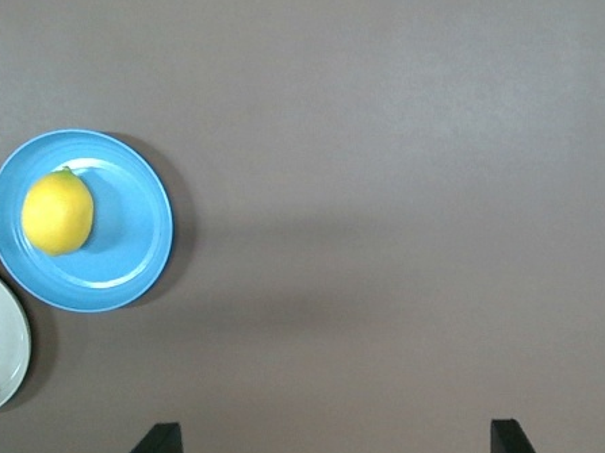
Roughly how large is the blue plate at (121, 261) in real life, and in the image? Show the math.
Actual span ≈ 19.7 cm
Edges: (13, 153), (148, 288)
Span in pixels = √((148 - 13)² + (288 - 153)²) = 191 px
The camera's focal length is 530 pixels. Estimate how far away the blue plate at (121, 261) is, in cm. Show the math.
Depth = focal length · actual span / span in pixels = 530 · 19.7 / 191 = 54.7 cm
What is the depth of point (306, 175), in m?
0.570
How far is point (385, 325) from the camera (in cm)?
59.4
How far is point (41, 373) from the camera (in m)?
0.610
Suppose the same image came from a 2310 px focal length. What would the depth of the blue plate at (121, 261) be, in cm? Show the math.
Depth = focal length · actual span / span in pixels = 2310 · 19.7 / 191 = 238.3 cm
